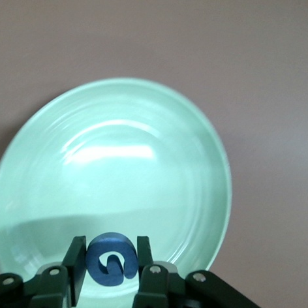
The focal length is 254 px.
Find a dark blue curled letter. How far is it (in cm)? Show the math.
Position in the image: (111, 263)
Edge pixels: (102, 233), (119, 284)
Apparent size = sqrt((119 - 102)^2 + (284 - 233)^2) = 54 px
True size: about 3.0 cm
Depth = focal length * true size / apparent size = 254 * 3.0 / 54 = 14.1 cm
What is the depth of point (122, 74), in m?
0.213
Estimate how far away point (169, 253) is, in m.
0.231
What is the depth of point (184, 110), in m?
0.212
